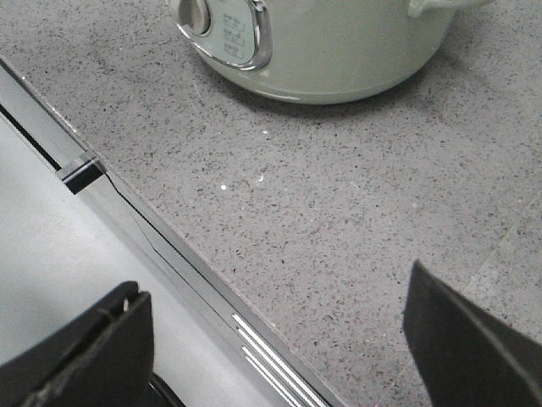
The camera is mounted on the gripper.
Find the distance between the pot at pixel [298, 51] and the camera.
[A] 0.291 m
[B] 0.175 m
[A]
What's the depth to the round knob at pixel [192, 14]?
[A] 0.424 m
[B] 0.210 m
[C] 0.147 m
[D] 0.298 m
[D]
what correction lines the end effector up with the pot at pixel [298, 51]? horizontal and vertical
[A] 0.017 m right / 0.061 m down
[B] 0.017 m right / 0.061 m up
[B]
Should the jaws be shifted right to match up with the round knob at pixel [192, 14]?
[A] No
[B] Yes
[A]
